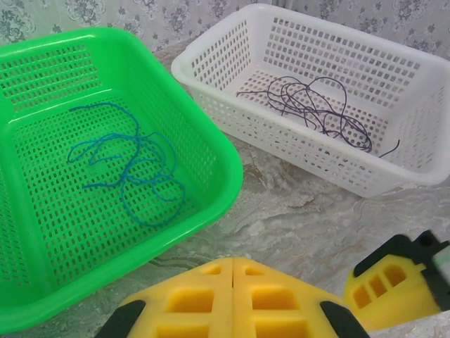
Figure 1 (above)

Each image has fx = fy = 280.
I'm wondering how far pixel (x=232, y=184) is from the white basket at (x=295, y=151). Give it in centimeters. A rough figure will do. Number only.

13

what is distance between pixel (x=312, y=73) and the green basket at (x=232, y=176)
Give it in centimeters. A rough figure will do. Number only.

33

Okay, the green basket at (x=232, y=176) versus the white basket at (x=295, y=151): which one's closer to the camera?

green basket

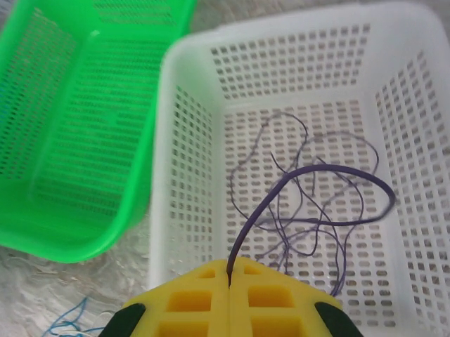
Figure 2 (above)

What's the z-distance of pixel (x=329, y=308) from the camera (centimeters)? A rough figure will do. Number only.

6

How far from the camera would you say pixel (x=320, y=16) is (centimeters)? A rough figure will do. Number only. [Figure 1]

68

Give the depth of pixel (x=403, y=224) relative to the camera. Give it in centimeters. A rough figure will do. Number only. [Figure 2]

28

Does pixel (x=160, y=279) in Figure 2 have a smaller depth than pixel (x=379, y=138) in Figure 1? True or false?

True.

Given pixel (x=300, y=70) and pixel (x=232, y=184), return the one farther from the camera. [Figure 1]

pixel (x=300, y=70)

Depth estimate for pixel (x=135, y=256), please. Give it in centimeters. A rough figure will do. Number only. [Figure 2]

35

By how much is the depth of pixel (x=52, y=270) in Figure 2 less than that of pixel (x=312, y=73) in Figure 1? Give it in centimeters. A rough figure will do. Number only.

13

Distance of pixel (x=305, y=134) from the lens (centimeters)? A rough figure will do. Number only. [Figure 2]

34

